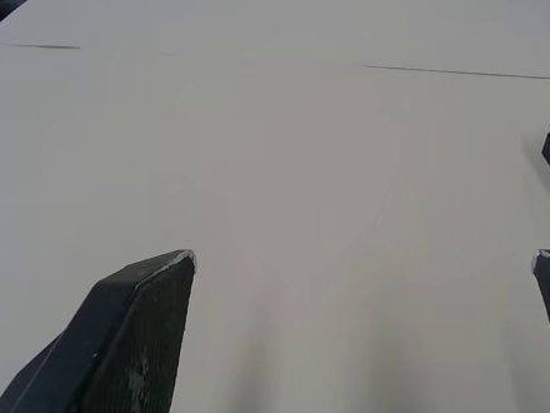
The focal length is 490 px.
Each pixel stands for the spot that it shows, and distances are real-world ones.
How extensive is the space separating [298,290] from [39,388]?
114 millimetres

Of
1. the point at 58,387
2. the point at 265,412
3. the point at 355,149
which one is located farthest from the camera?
the point at 355,149

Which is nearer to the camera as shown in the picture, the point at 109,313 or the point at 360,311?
the point at 109,313

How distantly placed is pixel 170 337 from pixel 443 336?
97 millimetres

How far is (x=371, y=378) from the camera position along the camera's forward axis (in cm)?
14.3

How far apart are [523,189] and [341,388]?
0.12 meters

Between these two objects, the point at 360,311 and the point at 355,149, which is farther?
the point at 355,149

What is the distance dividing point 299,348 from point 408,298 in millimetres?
41

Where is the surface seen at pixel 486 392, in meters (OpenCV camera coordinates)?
(0.061, 0.054, 0.137)

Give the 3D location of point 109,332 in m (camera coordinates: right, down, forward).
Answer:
(-0.021, 0.016, 0.066)

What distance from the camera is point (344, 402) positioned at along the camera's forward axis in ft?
0.45

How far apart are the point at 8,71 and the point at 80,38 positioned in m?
0.05

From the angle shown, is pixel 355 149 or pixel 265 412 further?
pixel 355 149

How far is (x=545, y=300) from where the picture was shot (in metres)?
0.09

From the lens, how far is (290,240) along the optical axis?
184mm

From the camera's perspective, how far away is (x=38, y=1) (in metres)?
0.37

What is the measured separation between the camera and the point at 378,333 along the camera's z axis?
0.505 feet

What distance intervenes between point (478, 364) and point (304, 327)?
54 mm

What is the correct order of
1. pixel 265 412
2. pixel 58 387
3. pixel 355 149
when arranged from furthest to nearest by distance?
pixel 355 149, pixel 265 412, pixel 58 387

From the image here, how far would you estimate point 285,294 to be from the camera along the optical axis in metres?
0.17

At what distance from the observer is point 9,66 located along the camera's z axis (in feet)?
0.97

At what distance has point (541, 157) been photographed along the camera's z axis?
0.21 meters

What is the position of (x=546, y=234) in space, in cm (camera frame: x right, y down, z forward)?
(10.4, 1.1, 18.1)
